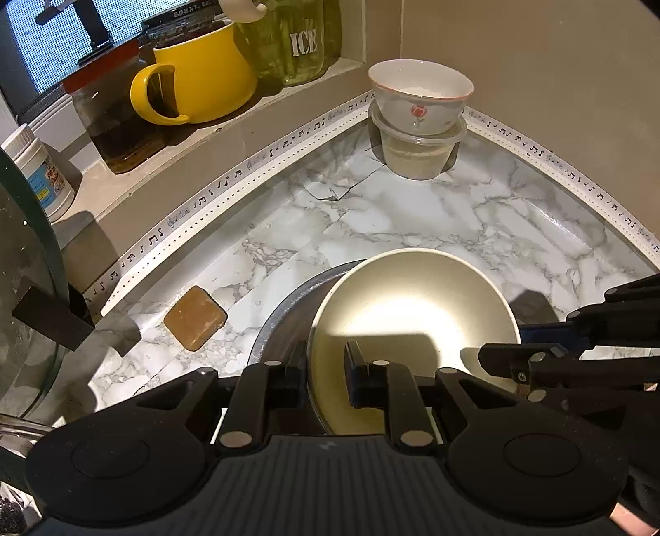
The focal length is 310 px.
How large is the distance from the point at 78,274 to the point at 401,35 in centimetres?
45.3

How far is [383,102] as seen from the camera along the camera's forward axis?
0.280 metres

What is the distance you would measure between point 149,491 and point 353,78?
0.388 metres

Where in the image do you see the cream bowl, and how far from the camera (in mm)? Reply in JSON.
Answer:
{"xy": [413, 326], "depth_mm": 178}

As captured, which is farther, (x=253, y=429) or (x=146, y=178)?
(x=146, y=178)

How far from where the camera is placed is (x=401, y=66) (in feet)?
0.978

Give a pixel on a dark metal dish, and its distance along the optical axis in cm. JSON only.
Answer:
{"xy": [285, 313], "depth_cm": 21.5}

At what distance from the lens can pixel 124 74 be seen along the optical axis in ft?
0.521

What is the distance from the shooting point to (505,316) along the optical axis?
144mm

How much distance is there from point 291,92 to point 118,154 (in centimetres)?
17.5

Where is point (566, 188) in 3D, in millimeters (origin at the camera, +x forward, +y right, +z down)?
(273, 284, -101)

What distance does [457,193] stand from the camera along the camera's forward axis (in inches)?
13.58

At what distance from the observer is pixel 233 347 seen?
0.261 meters

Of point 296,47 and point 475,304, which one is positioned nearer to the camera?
point 475,304

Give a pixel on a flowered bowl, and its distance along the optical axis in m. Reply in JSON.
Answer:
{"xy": [421, 103], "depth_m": 0.249}

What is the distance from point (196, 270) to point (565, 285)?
39.8 centimetres

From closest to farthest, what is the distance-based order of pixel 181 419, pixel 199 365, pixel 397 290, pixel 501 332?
pixel 181 419 → pixel 501 332 → pixel 397 290 → pixel 199 365

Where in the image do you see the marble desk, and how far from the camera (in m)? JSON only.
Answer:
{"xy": [413, 215], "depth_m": 0.328}

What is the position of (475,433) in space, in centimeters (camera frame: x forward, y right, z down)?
(5.6, 3.3, 3.5)

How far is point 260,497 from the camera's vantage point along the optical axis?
0.139 ft

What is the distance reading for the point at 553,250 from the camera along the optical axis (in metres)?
0.292

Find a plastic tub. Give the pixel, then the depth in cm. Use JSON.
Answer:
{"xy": [417, 153], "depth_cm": 32.1}
